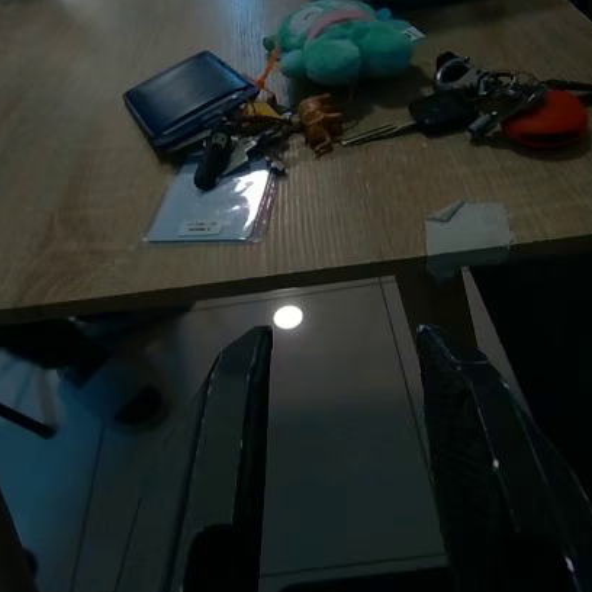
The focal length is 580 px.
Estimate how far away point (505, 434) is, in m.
0.08
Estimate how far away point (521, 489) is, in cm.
7.1
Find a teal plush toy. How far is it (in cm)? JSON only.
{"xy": [337, 41], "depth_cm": 34.2}
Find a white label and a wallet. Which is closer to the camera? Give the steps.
White label: at (192, 227), depth ≈ 28.7 cm
Wallet: at (179, 103), depth ≈ 35.3 cm
Compare the depths: 28.7 < 35.3
Answer: white label
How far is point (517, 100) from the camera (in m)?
0.30
